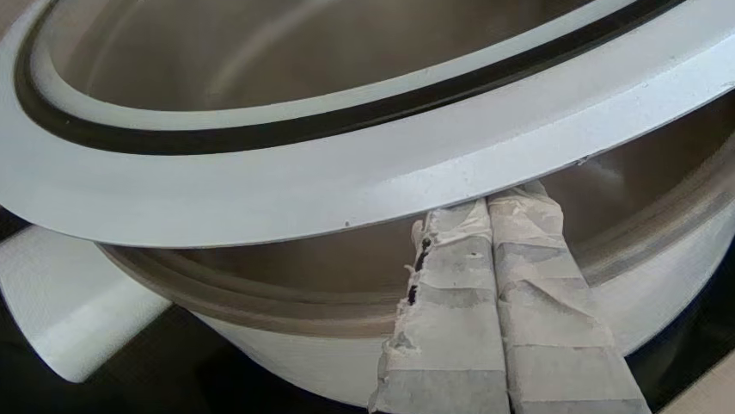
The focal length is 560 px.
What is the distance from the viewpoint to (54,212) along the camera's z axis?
15.7 cm

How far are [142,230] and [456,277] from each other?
3.03 inches

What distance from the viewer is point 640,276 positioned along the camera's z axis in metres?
0.16

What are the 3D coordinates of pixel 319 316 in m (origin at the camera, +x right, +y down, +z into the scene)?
(-0.013, 0.030, 0.158)

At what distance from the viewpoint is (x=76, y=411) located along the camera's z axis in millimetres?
302

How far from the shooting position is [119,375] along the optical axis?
1.007 feet

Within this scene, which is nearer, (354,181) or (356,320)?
(354,181)

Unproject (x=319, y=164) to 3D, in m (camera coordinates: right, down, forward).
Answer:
(-0.010, -0.009, 0.128)

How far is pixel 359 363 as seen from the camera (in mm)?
191

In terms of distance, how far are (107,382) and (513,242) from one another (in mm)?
270

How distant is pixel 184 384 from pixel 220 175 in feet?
0.64

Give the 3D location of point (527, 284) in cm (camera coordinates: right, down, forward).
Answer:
(2.9, 1.4, 9.8)

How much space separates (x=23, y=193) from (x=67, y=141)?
1.8cm

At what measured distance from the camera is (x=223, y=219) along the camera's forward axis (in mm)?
132

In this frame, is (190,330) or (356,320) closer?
(356,320)

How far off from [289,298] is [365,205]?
0.05 metres

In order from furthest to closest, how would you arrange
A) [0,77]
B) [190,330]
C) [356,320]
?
[190,330] → [0,77] → [356,320]

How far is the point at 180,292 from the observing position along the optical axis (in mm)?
179

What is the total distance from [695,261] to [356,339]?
0.397ft

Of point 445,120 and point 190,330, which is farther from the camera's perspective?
point 190,330

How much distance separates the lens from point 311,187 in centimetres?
12.6

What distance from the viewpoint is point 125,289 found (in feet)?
0.74

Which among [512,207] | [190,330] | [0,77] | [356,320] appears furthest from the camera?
[190,330]
